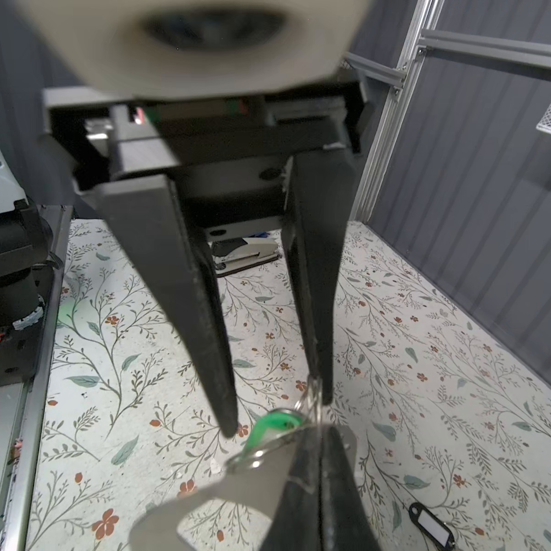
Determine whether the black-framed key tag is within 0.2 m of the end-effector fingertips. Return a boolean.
False
